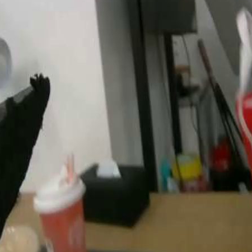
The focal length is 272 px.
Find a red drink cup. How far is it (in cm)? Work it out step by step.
Pixel: (63, 221)
Opposite edges: (35, 211), (82, 209)
Apparent span = √((82 − 35)² + (211 − 209)²) = 47 px
True span ≈ 8.2 cm
Distance from the camera = focal length × true span / apparent span = 272 × 8.2 / 47 = 47.5 cm
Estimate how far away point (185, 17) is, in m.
1.333
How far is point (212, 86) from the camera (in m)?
3.006
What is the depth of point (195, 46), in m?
3.143
